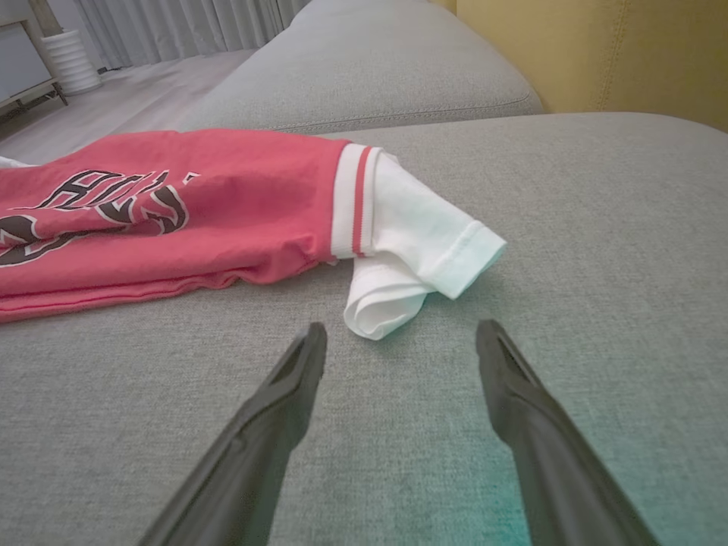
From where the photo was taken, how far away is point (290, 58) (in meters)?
0.692

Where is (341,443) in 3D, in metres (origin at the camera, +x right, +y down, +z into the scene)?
(-0.008, 0.057, 0.121)

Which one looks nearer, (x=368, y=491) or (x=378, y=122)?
(x=368, y=491)

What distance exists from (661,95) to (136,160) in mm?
549

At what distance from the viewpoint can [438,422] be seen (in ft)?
0.396

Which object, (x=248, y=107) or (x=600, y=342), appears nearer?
(x=600, y=342)

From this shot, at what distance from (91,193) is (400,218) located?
204 millimetres

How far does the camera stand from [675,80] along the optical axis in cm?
41.3

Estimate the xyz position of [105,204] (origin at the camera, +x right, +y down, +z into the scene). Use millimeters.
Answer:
(-136, -36, 209)

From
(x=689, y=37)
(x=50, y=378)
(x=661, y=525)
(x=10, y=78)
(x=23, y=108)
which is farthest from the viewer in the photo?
(x=23, y=108)

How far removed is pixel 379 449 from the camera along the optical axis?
11.8 centimetres

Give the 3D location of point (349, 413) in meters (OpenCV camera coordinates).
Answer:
(-0.005, 0.049, 0.128)

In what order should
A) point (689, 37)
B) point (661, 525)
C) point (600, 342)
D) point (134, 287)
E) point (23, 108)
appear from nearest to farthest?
1. point (661, 525)
2. point (600, 342)
3. point (134, 287)
4. point (689, 37)
5. point (23, 108)

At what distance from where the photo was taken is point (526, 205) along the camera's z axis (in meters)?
0.207

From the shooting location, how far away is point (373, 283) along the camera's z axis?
0.152 metres

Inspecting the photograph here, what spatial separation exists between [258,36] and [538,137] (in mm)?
3600

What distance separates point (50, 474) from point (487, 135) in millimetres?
329

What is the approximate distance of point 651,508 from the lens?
93 mm

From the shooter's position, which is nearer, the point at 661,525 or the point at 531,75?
the point at 661,525

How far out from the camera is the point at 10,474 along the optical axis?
0.129m

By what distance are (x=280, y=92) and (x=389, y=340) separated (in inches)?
20.65

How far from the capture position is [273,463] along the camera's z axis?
7.1cm

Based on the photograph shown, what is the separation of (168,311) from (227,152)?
10.6cm
